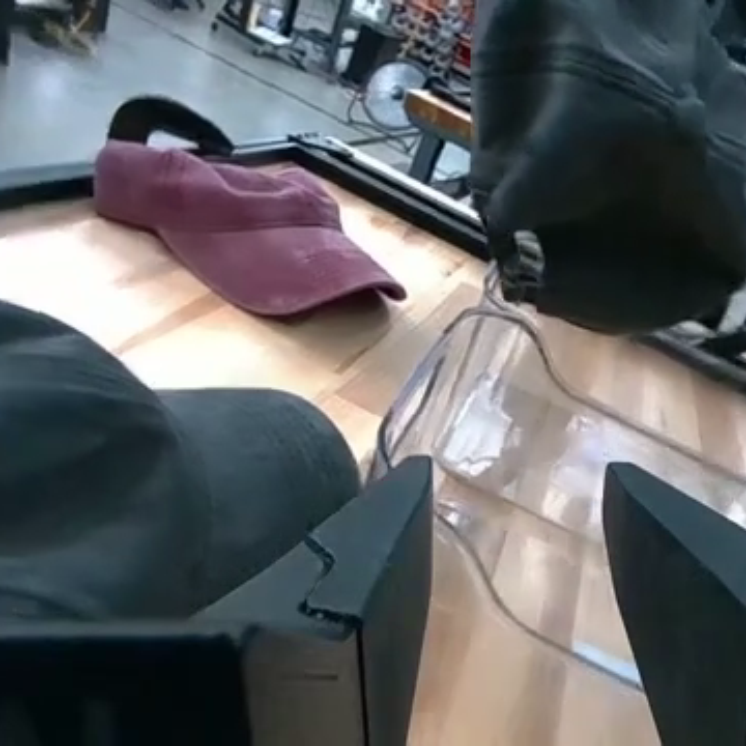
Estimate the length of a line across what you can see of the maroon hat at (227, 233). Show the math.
Physical size ~ 19.9 cm
Opposite edges: (98, 212), (370, 257)
Size in the image = sqrt((370 - 98)**2 + (257 - 212)**2) = 276 px
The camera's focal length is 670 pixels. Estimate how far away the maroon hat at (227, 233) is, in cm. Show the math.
Distance from the camera = focal length * physical size / size in the image = 670 * 19.9 / 276 = 48.3 cm
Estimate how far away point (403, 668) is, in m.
0.082
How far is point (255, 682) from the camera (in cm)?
4.0
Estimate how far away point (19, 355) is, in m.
0.227
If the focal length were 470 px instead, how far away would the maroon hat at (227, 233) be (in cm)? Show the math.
Distance from the camera = focal length * physical size / size in the image = 470 * 19.9 / 276 = 33.9 cm
